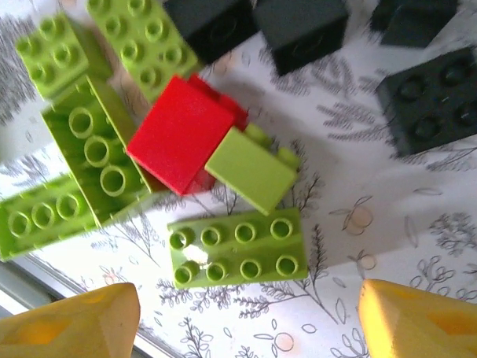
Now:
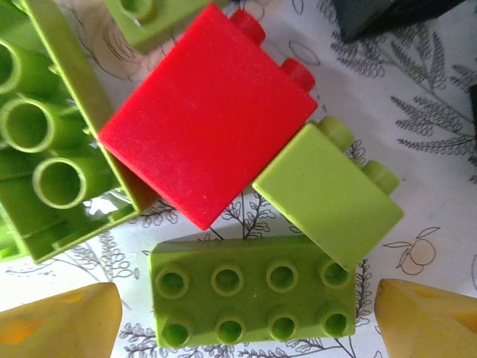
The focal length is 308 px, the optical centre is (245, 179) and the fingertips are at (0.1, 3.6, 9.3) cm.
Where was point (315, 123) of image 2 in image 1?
[243, 128]
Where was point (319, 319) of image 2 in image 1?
[275, 263]
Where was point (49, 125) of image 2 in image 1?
[107, 150]
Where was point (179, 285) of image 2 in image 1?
[182, 242]
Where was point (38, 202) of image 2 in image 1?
[103, 193]
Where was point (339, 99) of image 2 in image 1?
[281, 113]
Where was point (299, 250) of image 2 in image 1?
[256, 215]
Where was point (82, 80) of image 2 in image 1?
[123, 124]
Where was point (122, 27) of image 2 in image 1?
[144, 92]
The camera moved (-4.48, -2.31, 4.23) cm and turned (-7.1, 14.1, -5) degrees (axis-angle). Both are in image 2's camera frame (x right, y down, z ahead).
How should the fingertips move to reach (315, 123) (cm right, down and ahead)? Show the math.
Same point in image 1: (243, 128)
Lens distortion: small
Without the rotation = (243, 128) rotated by (7.1, -14.1, 5) degrees = (171, 82)
Parallax in x = 171 - 315 = -144 px
Pixels from centre = 171 - 245 = -74 px
Depth = (focal length · move right - pixels from centre · move ahead) / parallax = (308 · (-4.48) - (-74) · 4.23) / (-144) = (-1379.84 - (-313.02)) / (-144) = -1066.82 / (-144) = 7.4 cm
Right of the camera = (x - centre x) · depth / focal length = (315 - 245) · 7.4 / 308 = 1.7 cm
Down from the camera = (y - centre y) · depth / focal length = (123 - 179) · 7.4 / 308 = -1.3 cm
Offset = (right, down, depth) - fingertips = (1.7, -1.3, 7.4) - (0.1, 3.6, 9.3) = (1.6, -4.9, -1.9) cm
Is that point where the fingertips would close? no
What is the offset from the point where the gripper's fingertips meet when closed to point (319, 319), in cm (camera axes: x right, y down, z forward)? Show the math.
Same point in image 1: (275, 263)
Lens distortion: small
Without the rotation = (275, 263) rotated by (7.1, -14.1, 5) degrees = (193, 223)
Parallax in x = 193 - 319 = -126 px
Pixels from centre = 193 - 245 = -52 px
Depth = (focal length · move right - pixels from centre · move ahead) / parallax = (308 · (-4.48) - (-52) · 4.23) / (-126) = (-1379.84 - (-219.96)) / (-126) = -1159.88 / (-126) = 9.2 cm
Right of the camera = (x - centre x) · depth / focal length = (319 - 245) · 9.2 / 308 = 2.2 cm
Down from the camera = (y - centre y) · depth / focal length = (319 - 179) · 9.2 / 308 = 4.2 cm
Offset = (right, down, depth) - fingertips = (2.2, 4.2, 9.2) - (0.1, 3.6, 9.3) = (2.1, 0.6, -0.1) cm
Is that point where the fingertips would close? maybe
